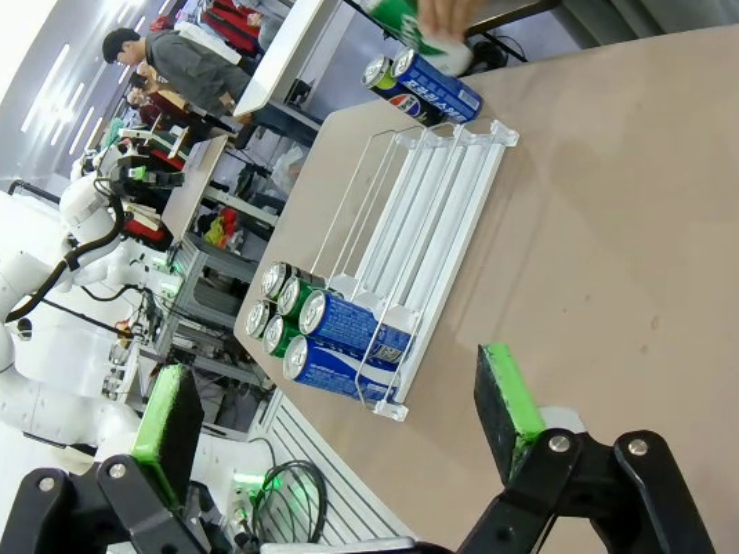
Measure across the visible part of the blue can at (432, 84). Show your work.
Real size ≈ 14.0 cm
Opposite edges: (395, 58), (477, 115)
Apparent size = √((477 − 395)² + (115 − 58)²) = 100 px
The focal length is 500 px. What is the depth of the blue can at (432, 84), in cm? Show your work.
Depth = focal length × real size ÷ apparent size = 500 × 14.0 ÷ 100 = 70.0 cm
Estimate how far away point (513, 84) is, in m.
0.642
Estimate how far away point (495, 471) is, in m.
0.425
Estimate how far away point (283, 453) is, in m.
1.027
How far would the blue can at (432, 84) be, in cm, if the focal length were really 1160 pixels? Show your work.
Depth = focal length × real size ÷ apparent size = 1160 × 14.0 ÷ 100 = 162.4 cm
